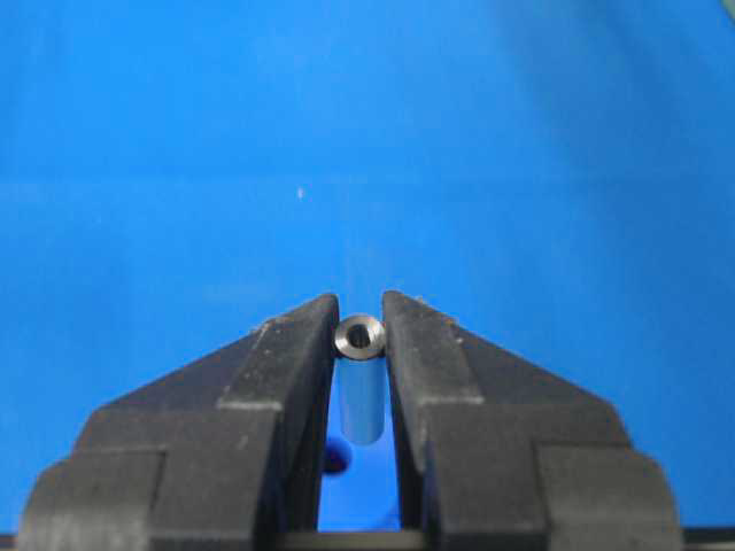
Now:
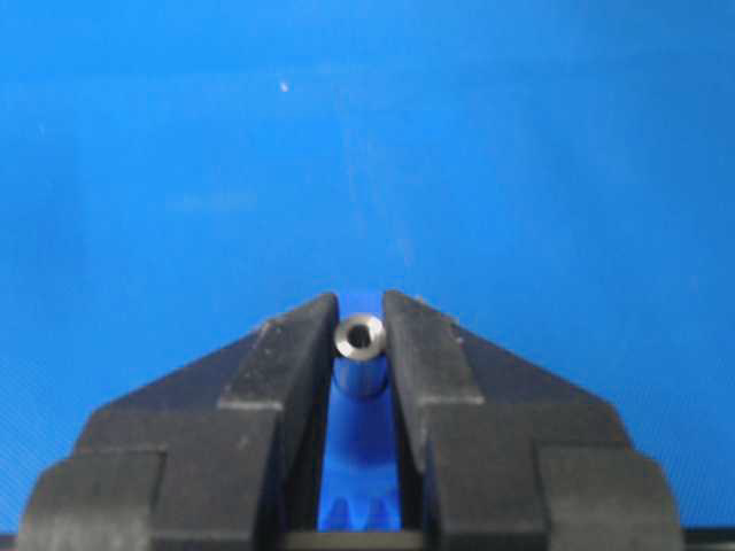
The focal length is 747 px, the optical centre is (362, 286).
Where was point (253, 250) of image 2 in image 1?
hidden
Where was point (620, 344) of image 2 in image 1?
hidden
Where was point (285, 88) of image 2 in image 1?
[299, 196]
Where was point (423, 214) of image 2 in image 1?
hidden
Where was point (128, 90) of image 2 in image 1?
[173, 191]
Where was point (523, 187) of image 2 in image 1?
[493, 298]
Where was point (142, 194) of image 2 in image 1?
[179, 284]
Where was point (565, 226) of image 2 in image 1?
[525, 334]
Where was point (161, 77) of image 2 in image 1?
[201, 182]
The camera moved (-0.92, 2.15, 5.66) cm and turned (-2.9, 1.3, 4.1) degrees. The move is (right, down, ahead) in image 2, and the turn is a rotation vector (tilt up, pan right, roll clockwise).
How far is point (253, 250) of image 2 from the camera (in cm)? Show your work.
In image 1: hidden, so can't triangulate
Estimated depth ≈ 25.2 cm
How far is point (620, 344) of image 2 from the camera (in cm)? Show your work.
In image 1: hidden, so can't triangulate
Estimated depth ≈ 24.2 cm
